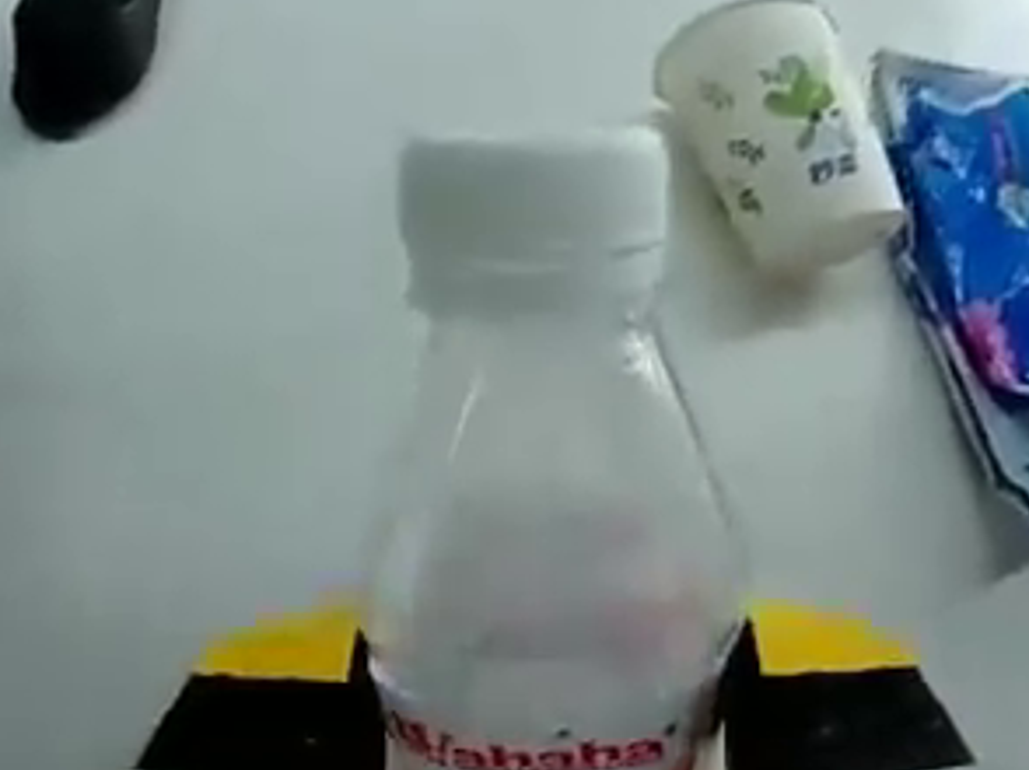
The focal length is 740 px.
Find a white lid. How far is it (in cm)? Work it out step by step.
Pixel: (540, 218)
Edge pixels: (530, 139), (539, 303)
Size in the image = sqrt((539 - 530)^2 + (303 - 139)^2) = 164 px
Actual size ≈ 1.6 cm
Distance = focal length * actual size / size in the image = 740 * 1.6 / 164 = 7.2 cm
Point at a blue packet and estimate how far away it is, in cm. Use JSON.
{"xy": [1006, 257], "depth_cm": 25.0}
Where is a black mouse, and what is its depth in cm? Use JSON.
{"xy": [89, 19], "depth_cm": 21.4}
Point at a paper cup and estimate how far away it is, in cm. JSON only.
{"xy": [757, 82], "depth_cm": 22.0}
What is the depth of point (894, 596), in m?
0.206
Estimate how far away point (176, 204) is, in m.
0.224
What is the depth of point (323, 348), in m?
0.212
